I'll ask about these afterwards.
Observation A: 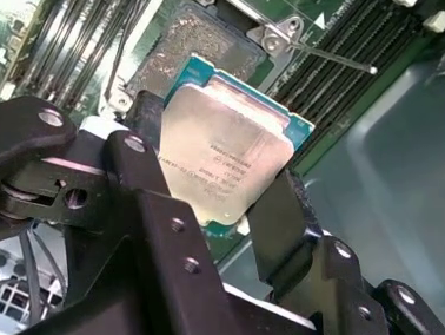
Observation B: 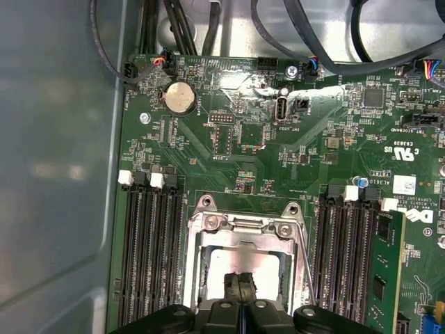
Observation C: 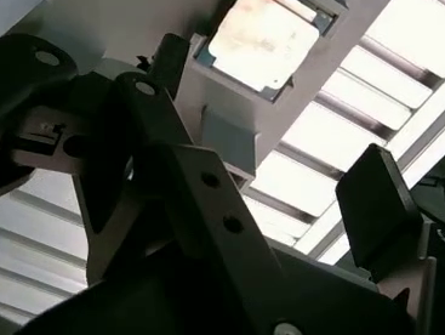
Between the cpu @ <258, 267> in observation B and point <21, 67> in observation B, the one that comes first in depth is point <21, 67> in observation B.
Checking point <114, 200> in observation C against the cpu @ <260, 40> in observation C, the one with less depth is point <114, 200> in observation C.
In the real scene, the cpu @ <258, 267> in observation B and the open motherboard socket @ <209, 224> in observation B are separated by 4.0 cm, point to point.
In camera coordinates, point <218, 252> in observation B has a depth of 17.2 cm.
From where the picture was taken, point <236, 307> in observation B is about 10.4 cm away.
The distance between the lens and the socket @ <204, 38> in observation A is 23.6 cm.
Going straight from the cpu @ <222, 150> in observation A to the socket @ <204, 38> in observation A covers 10.8 cm.
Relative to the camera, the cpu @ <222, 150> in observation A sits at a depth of 14.7 cm.
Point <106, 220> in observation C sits 10.6 cm from the camera.
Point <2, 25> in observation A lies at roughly 23.1 cm from the camera.
